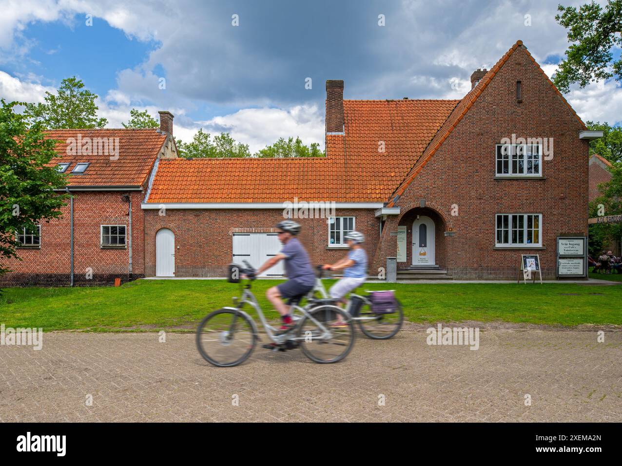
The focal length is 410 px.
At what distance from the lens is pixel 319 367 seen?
570 cm

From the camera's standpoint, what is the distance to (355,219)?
1964cm

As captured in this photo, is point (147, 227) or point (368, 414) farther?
point (147, 227)

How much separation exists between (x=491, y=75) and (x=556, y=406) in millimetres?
17704

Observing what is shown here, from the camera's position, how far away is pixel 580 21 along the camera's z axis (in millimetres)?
18510

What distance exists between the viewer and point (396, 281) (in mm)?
17956

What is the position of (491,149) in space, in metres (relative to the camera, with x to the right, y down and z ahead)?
(8.20, -3.81, 18.66)

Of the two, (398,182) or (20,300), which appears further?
(398,182)

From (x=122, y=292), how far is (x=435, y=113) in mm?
18586

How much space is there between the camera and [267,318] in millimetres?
8832

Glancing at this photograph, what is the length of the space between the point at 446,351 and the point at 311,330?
230 cm

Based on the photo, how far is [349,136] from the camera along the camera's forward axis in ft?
73.3

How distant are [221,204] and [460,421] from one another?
17.0 meters

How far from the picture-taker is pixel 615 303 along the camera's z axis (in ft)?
37.9

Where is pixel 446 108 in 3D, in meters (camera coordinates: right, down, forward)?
(7.70, -7.08, 23.40)

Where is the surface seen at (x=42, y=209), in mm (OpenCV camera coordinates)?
(-8888, -776, 13544)

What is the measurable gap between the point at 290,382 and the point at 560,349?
4.55 m

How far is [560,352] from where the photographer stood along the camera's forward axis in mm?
6441

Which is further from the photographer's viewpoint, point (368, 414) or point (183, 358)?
point (183, 358)

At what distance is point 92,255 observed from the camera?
1964cm

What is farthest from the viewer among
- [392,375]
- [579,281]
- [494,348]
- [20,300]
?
[579,281]

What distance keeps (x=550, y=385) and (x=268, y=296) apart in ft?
12.3
